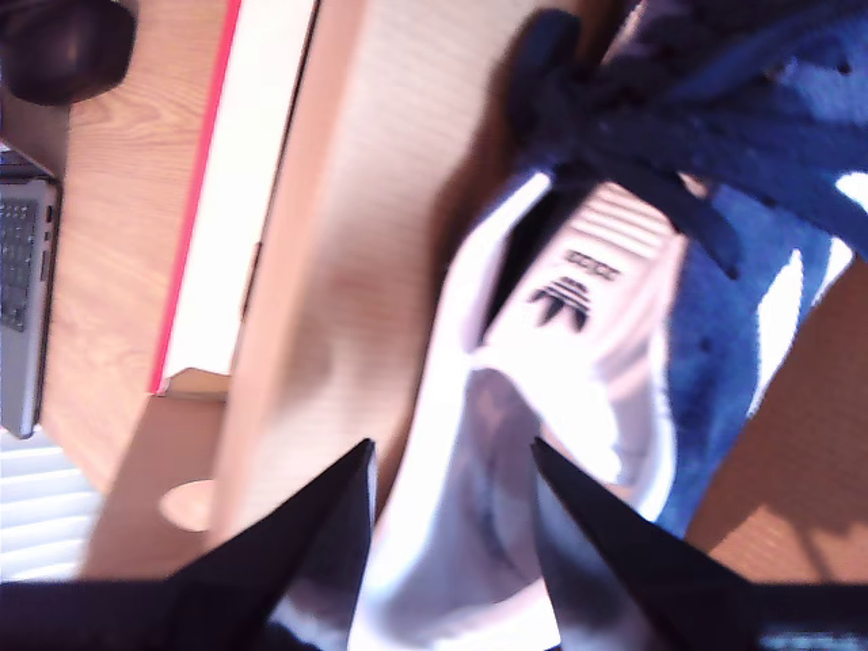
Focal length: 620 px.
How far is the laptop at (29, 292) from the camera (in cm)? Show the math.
Actual size ≈ 23.9 cm
Edge pixels: (29, 163), (29, 437)
Size in the image = 437 - 163 = 274 px
Depth = focal length × actual size / size in the image = 620 × 23.9 / 274 = 54.1 cm
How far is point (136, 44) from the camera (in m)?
0.463
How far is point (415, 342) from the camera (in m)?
0.178
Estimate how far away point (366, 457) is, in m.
0.120
